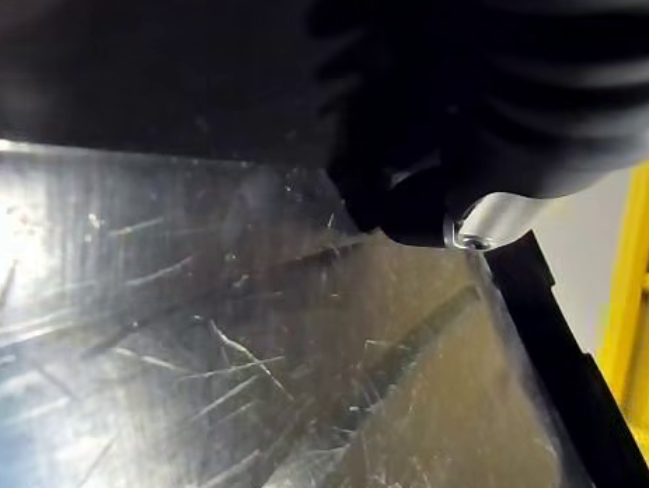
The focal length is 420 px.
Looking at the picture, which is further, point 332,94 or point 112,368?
point 332,94

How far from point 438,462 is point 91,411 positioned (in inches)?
3.68

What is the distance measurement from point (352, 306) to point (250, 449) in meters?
0.045

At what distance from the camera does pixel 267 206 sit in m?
0.112

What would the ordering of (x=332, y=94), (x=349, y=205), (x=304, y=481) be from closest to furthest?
1. (x=304, y=481)
2. (x=332, y=94)
3. (x=349, y=205)

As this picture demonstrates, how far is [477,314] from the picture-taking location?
0.467 feet

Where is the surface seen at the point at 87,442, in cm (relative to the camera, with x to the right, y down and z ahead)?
(-3.4, 2.8, 5.9)

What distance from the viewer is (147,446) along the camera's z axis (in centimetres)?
6.4

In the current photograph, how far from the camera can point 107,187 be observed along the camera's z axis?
6.5 centimetres

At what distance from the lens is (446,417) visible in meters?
0.123

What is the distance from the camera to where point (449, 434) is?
12.3 cm

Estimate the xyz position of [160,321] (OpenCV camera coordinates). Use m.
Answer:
(-0.028, 0.013, 0.070)

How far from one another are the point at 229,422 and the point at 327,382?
1.05 inches

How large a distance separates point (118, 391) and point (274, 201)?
66 mm

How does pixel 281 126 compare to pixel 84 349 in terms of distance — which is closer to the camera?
pixel 84 349

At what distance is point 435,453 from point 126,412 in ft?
0.285

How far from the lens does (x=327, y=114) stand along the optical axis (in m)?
0.113

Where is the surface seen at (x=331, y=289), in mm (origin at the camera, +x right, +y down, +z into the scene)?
(2, 12, 111)

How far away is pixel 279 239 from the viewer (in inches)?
4.30

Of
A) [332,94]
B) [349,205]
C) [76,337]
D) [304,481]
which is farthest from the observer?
[349,205]

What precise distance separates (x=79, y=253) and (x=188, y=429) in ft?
0.110

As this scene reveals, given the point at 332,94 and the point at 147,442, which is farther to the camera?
the point at 332,94

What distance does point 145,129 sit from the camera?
0.250 ft
